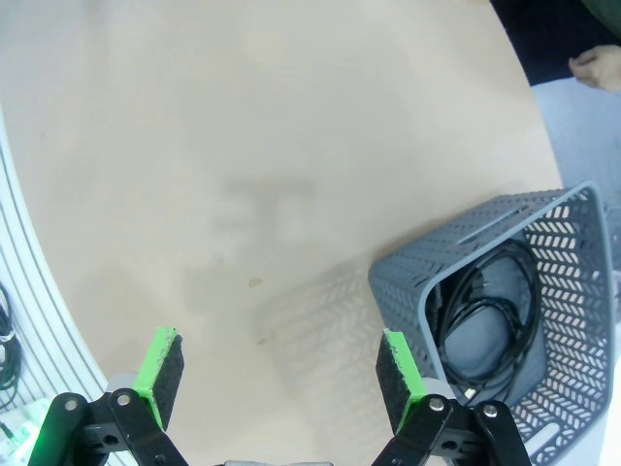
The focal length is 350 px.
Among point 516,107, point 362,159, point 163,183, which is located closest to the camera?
point 163,183

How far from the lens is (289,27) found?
0.31 meters

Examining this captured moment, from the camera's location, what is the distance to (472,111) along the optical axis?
34.8cm

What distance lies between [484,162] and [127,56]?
393 mm

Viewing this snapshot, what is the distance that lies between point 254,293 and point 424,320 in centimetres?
16.4

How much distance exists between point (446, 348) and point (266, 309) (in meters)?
0.20

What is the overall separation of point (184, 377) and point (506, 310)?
36.1 cm

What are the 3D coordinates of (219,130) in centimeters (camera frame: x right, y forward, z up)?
(-8.3, 30.5, 10.0)

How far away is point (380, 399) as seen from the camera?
1.179 ft

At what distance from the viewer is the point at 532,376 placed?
15.64 inches

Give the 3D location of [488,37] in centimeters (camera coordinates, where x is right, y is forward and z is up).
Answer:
(22.0, 34.6, 25.1)

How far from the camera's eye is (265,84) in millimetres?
308

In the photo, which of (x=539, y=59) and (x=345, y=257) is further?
(x=539, y=59)

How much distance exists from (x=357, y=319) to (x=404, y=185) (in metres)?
0.14

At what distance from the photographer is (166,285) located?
0.31 meters

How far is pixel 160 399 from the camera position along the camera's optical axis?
0.09 meters

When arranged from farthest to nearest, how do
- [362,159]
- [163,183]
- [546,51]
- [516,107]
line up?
[546,51]
[516,107]
[362,159]
[163,183]

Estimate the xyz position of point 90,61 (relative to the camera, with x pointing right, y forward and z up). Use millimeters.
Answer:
(-221, 273, 179)

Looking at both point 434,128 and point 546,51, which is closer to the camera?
point 434,128

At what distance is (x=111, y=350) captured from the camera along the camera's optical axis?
0.30 m

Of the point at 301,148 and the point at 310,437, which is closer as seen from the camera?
the point at 301,148

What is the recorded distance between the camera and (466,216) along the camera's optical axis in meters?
0.34

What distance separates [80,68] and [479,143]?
1.424 feet
